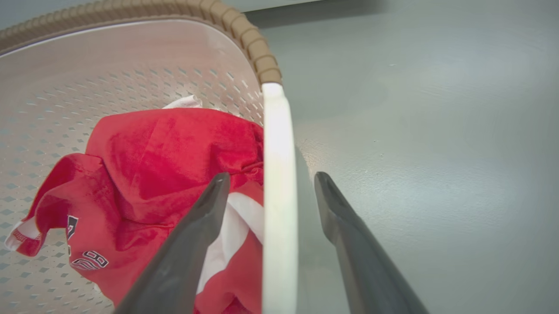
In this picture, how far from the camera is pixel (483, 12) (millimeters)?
204
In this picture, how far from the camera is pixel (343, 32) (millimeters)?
235
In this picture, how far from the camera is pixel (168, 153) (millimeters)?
142
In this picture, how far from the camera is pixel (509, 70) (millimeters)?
193
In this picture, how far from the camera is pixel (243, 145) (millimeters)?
148
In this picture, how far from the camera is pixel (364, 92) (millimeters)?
222
